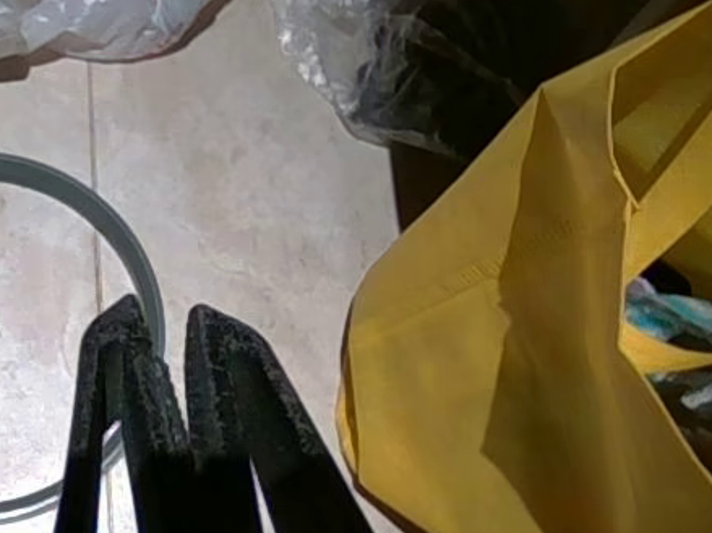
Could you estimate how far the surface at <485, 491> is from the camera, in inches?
Maybe 24.5 inches.
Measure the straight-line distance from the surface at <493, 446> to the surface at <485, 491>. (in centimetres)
3.2 centimetres
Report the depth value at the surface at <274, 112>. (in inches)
I'd estimate 30.8 inches.
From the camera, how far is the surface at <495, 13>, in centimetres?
Its depth is about 77.9 centimetres.
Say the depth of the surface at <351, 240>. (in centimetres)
76.4 centimetres or so.
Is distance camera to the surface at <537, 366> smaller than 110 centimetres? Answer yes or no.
yes
